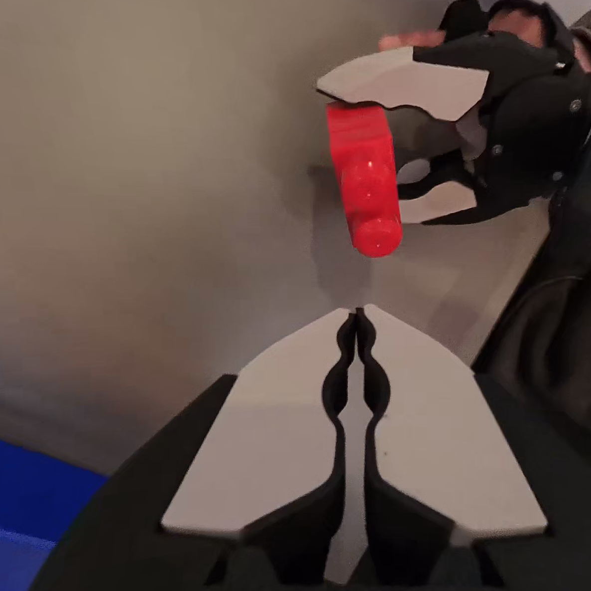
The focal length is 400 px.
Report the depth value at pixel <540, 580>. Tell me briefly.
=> Pixel <540, 580> sits about 4.7 centimeters away.
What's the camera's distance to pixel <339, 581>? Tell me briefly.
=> Maybe 32.7 centimeters.
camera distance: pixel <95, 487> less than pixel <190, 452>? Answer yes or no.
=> No
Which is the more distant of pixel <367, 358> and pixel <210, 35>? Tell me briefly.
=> It would be pixel <210, 35>.
